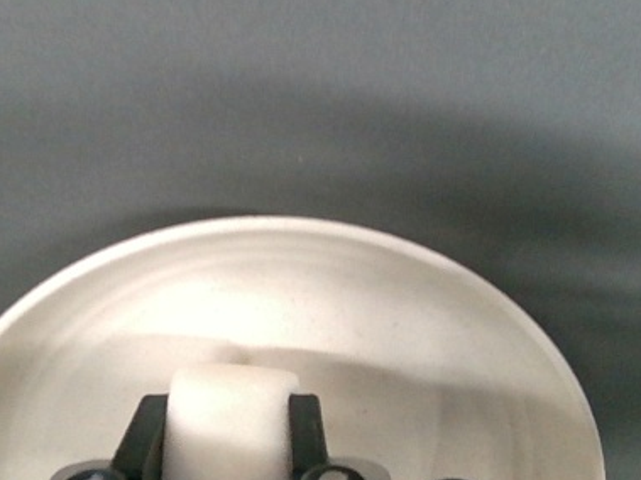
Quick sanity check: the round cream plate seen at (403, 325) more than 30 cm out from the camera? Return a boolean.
False
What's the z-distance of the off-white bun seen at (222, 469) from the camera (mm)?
Around 141 mm.
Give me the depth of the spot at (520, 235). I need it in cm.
Around 19.8 cm.
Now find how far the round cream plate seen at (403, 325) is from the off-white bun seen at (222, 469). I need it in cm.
Around 7.2 cm.
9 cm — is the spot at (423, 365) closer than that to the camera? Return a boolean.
False
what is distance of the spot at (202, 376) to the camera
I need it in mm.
Around 154 mm.
